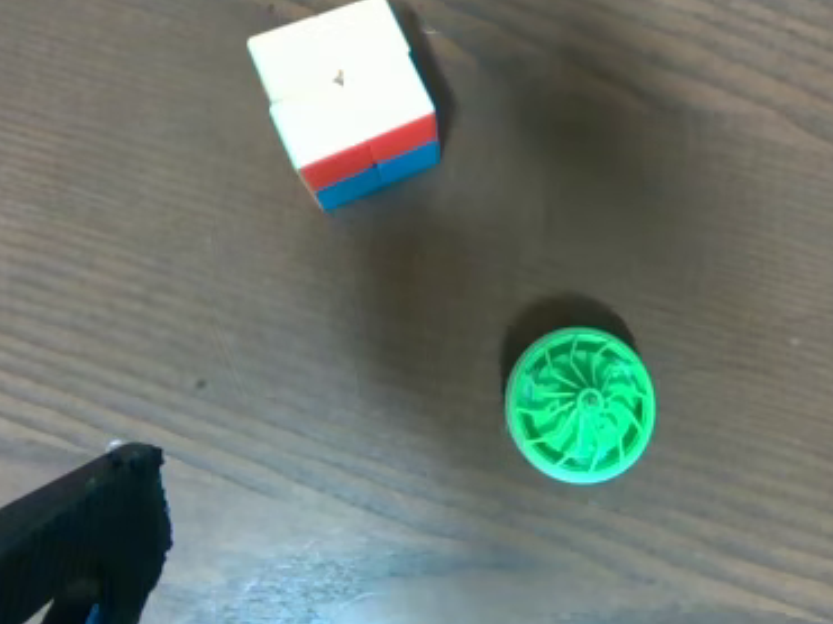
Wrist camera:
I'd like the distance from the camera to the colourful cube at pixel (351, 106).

The colourful cube at pixel (351, 106) appears at a camera distance of 23.7 cm.

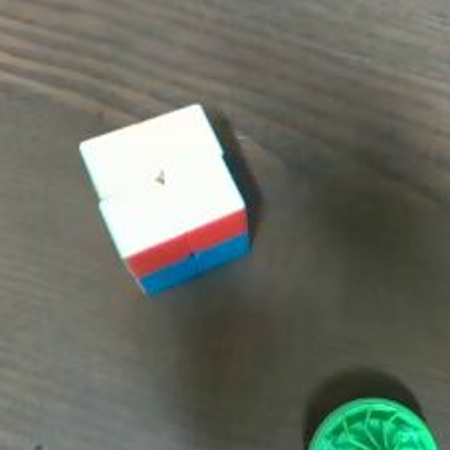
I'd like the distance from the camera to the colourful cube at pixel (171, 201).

The colourful cube at pixel (171, 201) appears at a camera distance of 23.7 cm.

